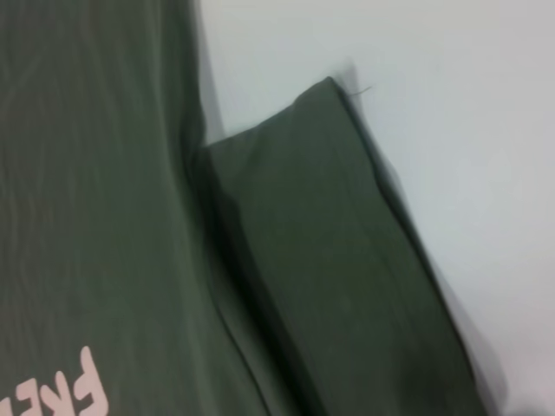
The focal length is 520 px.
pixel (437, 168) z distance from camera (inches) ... 8
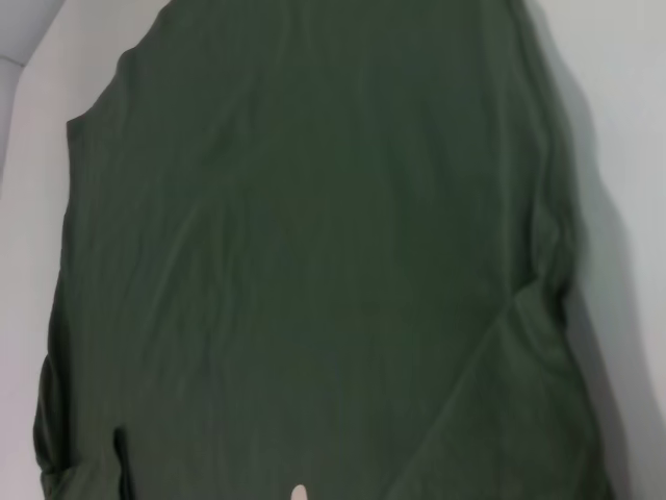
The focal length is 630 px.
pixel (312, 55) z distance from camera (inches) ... 16
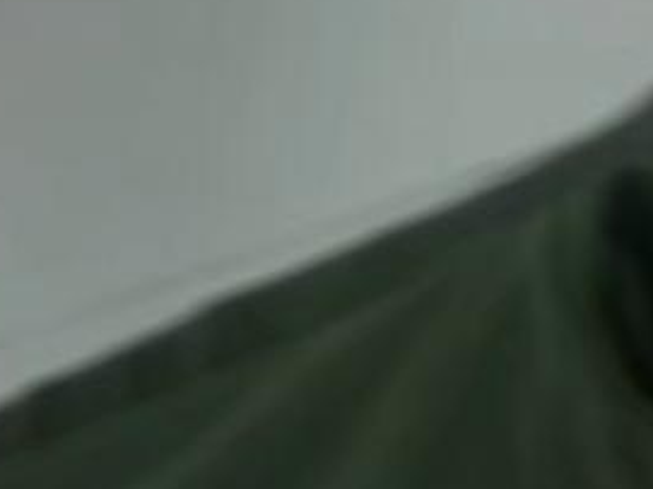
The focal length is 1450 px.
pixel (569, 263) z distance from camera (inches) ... 13
